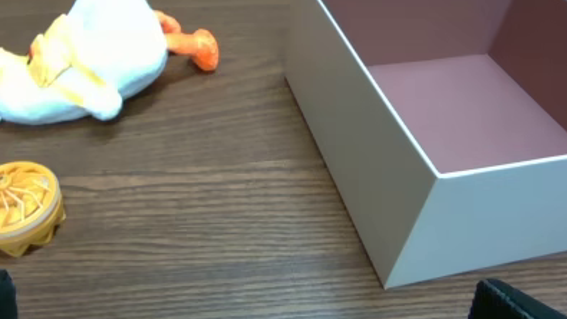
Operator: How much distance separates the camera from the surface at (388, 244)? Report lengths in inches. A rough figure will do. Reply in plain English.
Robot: The camera sees the surface at (388, 244) at a depth of 10 in.
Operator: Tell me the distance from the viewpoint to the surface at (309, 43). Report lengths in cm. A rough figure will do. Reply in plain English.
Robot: Measured from the camera, the surface at (309, 43) is 31 cm away.
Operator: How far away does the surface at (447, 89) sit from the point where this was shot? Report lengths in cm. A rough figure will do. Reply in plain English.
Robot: The distance between the lens and the surface at (447, 89) is 38 cm.
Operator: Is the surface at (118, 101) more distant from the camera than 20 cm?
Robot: Yes
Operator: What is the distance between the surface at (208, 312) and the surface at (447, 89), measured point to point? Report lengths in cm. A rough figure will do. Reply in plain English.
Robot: Going straight from the surface at (208, 312) to the surface at (447, 89) covers 26 cm.
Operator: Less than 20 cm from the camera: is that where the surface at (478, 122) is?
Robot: No
